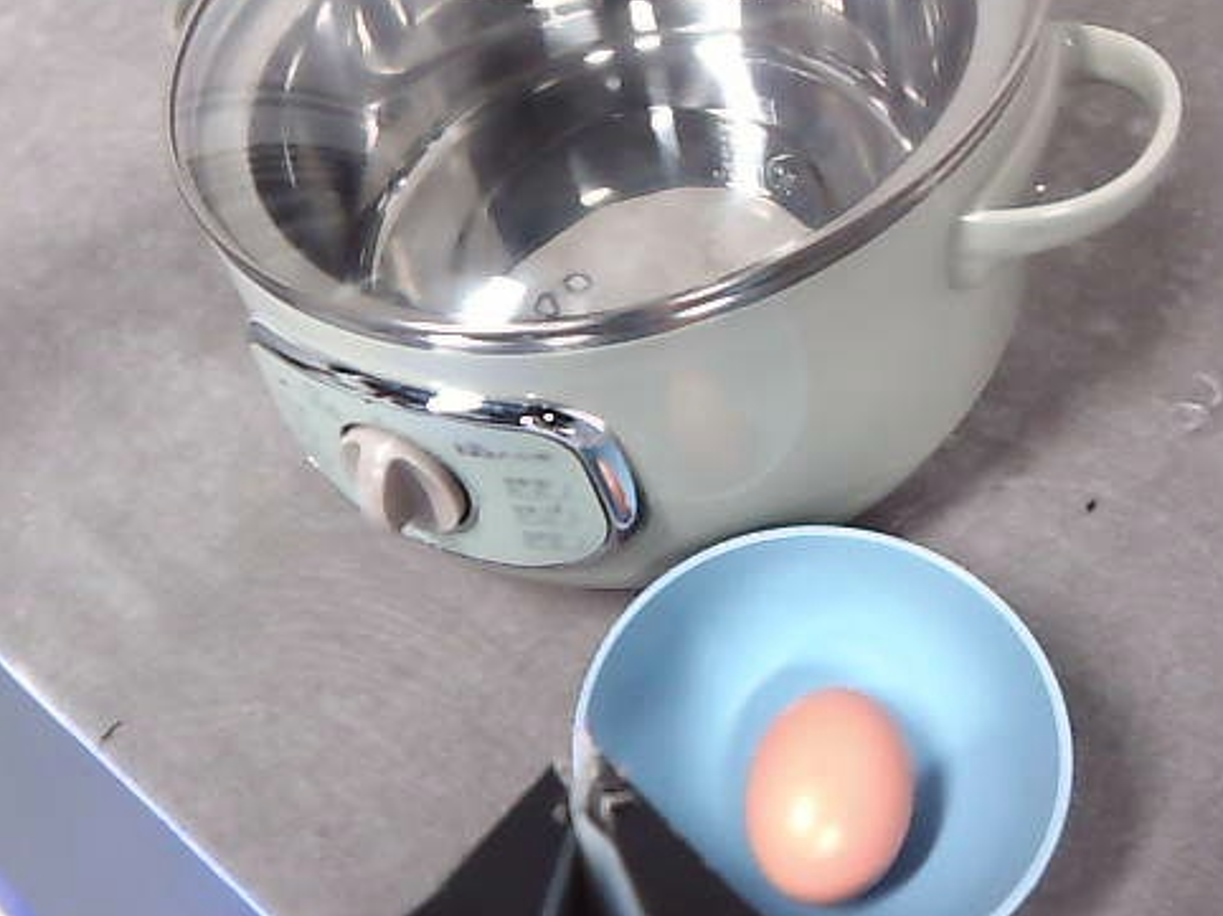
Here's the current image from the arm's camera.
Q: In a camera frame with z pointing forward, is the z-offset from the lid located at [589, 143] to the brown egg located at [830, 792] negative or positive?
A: negative
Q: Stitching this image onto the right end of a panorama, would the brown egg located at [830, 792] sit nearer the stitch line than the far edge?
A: no
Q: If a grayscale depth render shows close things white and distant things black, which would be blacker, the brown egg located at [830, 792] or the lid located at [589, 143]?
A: the lid
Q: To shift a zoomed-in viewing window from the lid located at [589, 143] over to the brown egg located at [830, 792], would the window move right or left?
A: right
